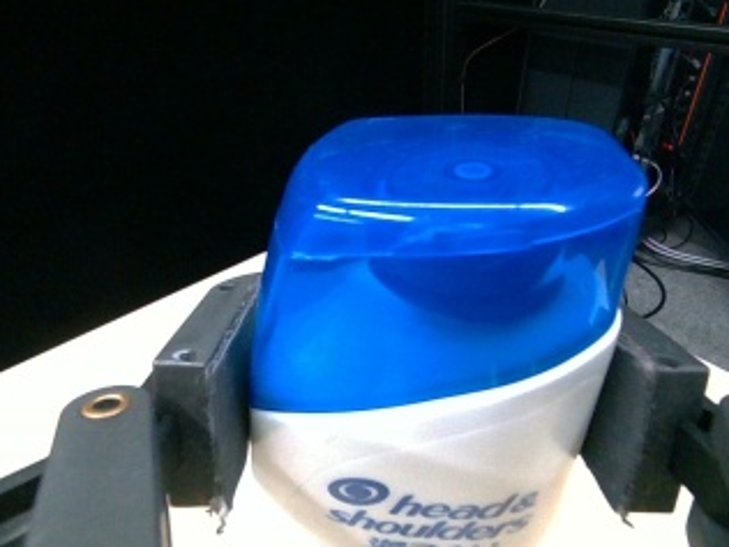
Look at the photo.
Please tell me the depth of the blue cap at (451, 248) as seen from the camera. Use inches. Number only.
2
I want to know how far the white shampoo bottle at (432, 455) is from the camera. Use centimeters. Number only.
7
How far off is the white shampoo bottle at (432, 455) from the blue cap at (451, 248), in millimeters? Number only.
30
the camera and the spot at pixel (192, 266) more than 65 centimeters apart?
Yep
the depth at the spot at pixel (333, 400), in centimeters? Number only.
7
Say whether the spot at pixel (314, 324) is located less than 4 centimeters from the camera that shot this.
Nope
